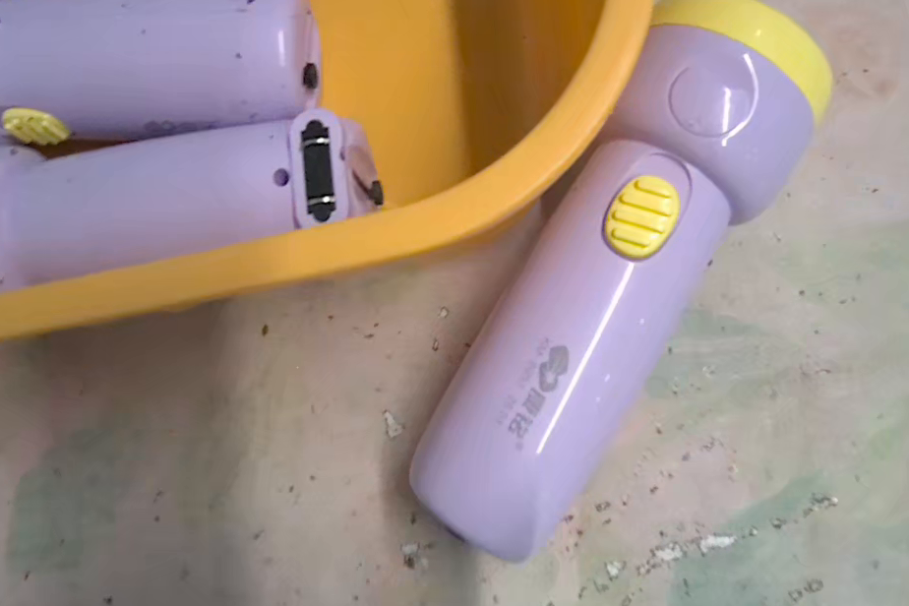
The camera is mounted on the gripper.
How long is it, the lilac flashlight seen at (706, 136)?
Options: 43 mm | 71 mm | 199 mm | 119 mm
119 mm

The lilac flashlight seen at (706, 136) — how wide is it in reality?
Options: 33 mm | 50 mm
33 mm

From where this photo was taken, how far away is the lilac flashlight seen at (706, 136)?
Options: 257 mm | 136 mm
136 mm

